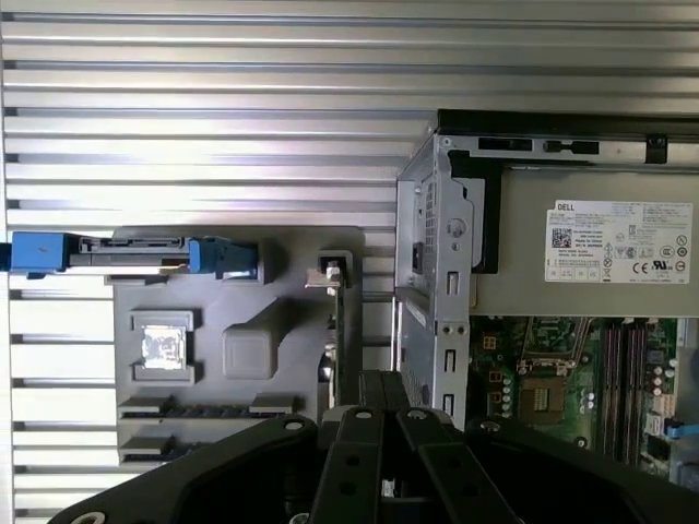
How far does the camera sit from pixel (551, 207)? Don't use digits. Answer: twenty-two centimetres
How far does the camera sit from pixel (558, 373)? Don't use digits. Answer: thirty-seven centimetres
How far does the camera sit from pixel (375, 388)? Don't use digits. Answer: fifteen centimetres
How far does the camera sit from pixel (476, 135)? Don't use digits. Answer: twenty-one centimetres
